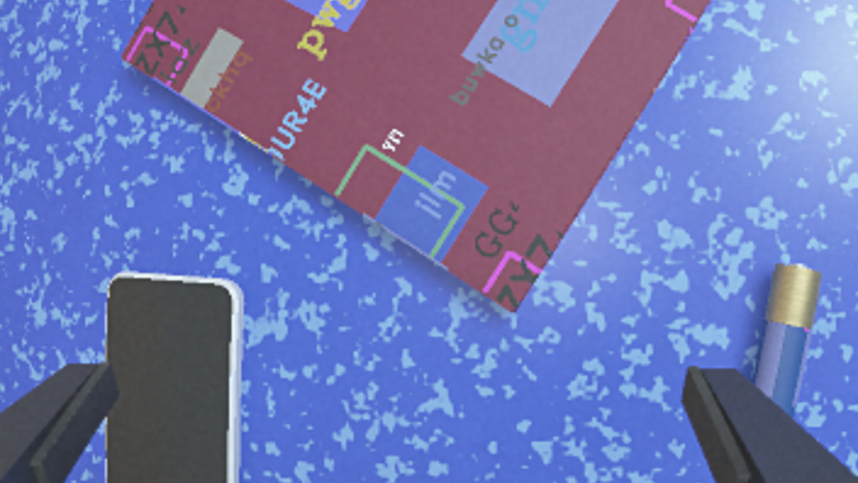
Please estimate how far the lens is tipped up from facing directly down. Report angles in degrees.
~14°

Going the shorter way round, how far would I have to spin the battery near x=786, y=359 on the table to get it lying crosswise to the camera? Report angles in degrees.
~80°

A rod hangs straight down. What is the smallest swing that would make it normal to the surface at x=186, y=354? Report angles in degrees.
~0°

